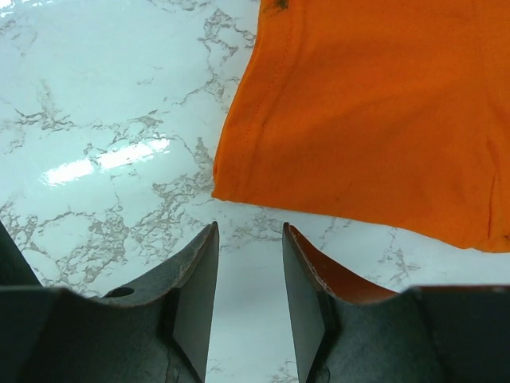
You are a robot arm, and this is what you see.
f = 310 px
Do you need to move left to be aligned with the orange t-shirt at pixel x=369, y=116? no
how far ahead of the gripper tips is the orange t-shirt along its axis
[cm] 6 cm from the fingertips.
